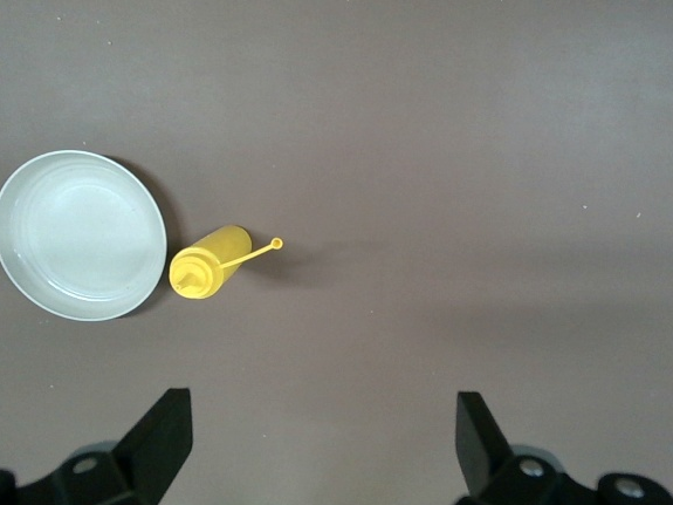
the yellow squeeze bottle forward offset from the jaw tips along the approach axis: 23.4 cm
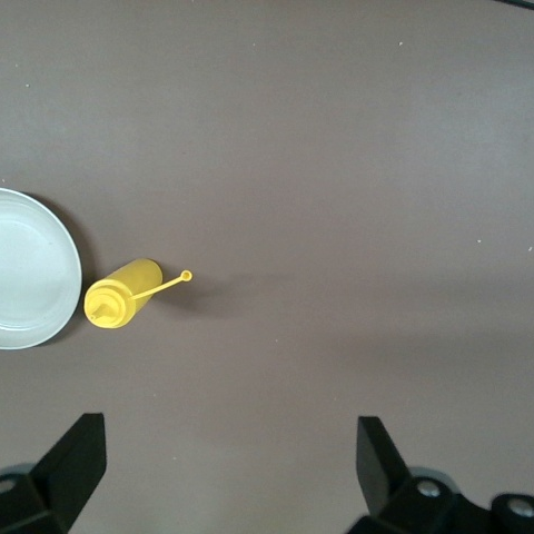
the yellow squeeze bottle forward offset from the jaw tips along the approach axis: 23.5 cm
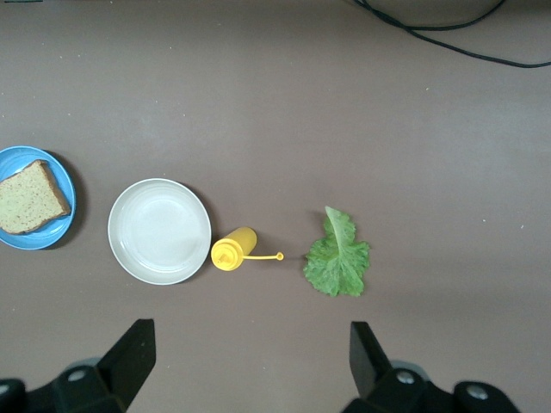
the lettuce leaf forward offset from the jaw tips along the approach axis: 42.1 cm
